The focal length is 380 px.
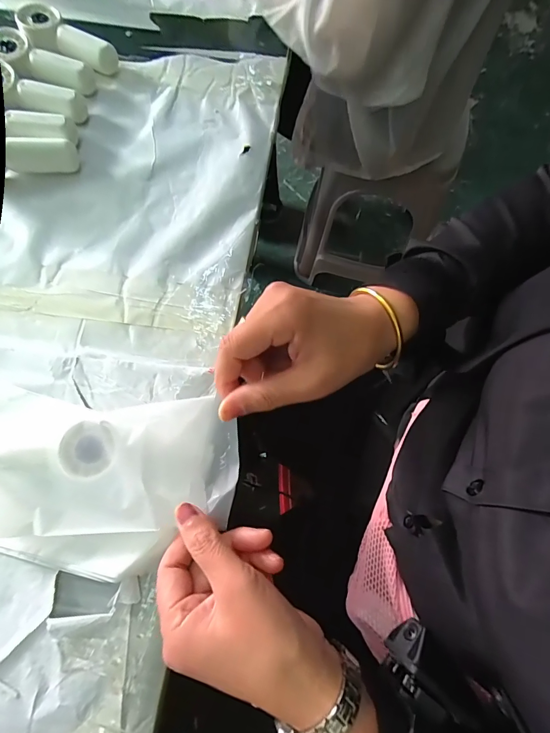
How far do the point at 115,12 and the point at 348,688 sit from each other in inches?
28.57

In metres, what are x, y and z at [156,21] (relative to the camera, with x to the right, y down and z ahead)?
(-0.151, -0.442, 0.490)

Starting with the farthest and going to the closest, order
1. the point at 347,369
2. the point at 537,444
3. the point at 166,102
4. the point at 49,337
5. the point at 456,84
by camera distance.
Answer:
the point at 456,84 > the point at 166,102 > the point at 49,337 > the point at 347,369 > the point at 537,444

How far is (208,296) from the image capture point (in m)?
0.37

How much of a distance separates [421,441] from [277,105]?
0.40m

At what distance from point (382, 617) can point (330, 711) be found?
125 millimetres

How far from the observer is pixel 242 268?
37.7cm

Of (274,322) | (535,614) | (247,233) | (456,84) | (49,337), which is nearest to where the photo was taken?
(535,614)

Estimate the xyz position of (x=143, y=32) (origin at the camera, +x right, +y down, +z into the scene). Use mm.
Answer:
(-163, -415, 474)

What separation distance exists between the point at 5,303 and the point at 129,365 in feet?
0.45

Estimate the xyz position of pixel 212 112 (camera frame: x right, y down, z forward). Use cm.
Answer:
(-7.2, -28.9, 43.5)

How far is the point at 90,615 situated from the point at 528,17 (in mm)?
2376

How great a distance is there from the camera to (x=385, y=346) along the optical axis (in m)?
0.27

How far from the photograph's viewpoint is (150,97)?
1.437ft

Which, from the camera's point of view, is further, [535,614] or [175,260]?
[175,260]

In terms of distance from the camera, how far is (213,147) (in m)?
0.42

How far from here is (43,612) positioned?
276mm

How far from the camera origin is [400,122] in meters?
0.61

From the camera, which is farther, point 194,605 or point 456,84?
point 456,84

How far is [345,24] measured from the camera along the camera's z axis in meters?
0.40

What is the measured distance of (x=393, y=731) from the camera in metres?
0.21

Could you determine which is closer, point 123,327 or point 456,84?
point 123,327

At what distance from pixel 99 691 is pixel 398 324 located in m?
0.33
